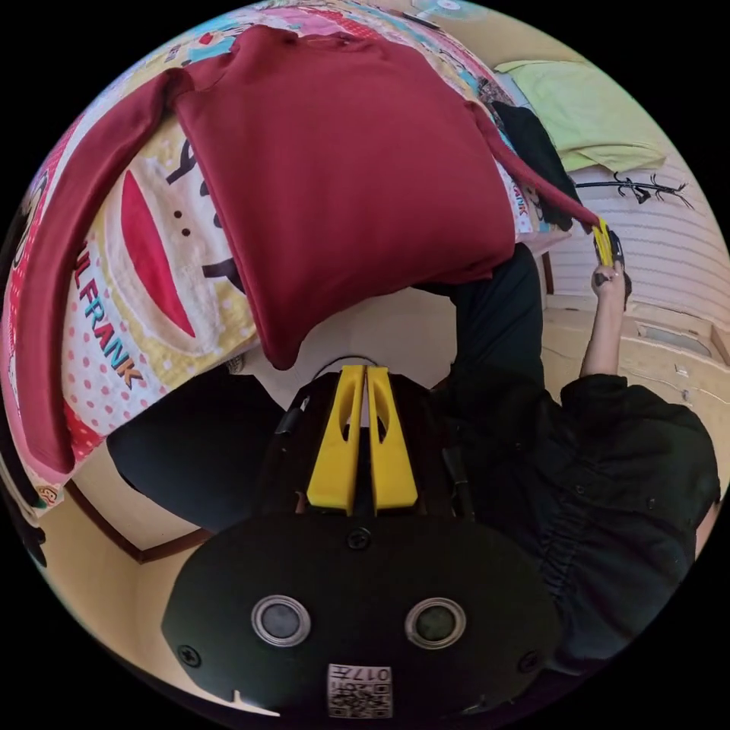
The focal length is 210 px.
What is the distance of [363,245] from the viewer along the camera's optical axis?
0.185 meters

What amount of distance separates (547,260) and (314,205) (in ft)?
9.420

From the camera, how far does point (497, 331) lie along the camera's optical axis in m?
0.407

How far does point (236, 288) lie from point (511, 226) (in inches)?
17.79

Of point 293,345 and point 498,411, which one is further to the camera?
point 498,411

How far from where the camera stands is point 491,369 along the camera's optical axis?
1.364 ft

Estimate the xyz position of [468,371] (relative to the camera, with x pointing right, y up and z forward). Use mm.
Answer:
(221, 3, 443)

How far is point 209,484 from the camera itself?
0.162 m

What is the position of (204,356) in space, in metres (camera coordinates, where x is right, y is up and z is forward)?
(-0.139, 0.014, 0.151)

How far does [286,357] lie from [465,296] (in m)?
0.438

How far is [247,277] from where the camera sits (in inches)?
5.58

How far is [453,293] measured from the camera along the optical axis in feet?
1.731

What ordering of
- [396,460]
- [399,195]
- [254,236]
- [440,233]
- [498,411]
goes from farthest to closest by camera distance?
[498,411] > [440,233] > [399,195] > [254,236] > [396,460]

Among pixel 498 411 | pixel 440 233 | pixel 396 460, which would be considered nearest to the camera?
pixel 396 460

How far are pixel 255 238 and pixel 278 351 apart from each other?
0.344 feet

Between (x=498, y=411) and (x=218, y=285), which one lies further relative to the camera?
(x=498, y=411)

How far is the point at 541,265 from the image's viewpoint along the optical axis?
5.799 ft

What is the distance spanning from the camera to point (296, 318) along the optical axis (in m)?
0.191

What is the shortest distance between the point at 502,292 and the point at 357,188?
37.5cm

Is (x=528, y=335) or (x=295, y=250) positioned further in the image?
(x=528, y=335)

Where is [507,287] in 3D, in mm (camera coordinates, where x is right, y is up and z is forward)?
(297, 181, 381)

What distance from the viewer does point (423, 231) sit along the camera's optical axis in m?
0.208
